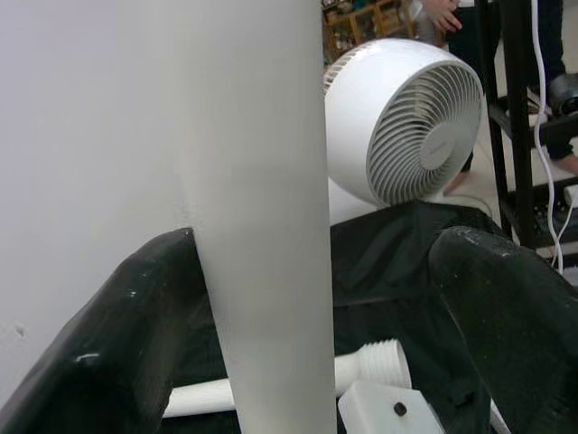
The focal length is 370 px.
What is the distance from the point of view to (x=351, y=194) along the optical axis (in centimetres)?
64.0

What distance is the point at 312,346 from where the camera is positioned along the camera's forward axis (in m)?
0.093

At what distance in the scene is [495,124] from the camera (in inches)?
37.70

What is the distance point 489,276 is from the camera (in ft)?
0.251

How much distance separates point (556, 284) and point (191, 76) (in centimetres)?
7.7

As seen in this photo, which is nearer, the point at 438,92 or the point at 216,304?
the point at 216,304

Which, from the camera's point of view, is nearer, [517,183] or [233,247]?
[233,247]

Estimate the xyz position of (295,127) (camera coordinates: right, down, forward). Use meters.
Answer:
(0.001, -0.017, 0.073)

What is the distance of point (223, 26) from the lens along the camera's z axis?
6.4 centimetres

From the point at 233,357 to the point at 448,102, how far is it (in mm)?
612

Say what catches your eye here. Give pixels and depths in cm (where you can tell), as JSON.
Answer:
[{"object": "black rack", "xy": [524, 108], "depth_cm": 73.8}, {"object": "white fan", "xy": [406, 127], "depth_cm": 57.3}, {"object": "spare leg", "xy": [375, 365]}]

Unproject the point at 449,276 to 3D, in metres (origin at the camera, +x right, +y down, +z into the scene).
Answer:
(0.041, 0.016, 0.091)

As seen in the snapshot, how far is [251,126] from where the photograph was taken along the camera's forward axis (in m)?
0.069

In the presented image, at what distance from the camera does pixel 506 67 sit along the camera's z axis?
2.347ft

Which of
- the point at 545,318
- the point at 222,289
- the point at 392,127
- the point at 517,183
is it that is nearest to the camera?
the point at 545,318

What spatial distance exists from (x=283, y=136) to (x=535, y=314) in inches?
2.24

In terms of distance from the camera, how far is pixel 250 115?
0.068 m

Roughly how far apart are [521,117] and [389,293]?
52.8cm
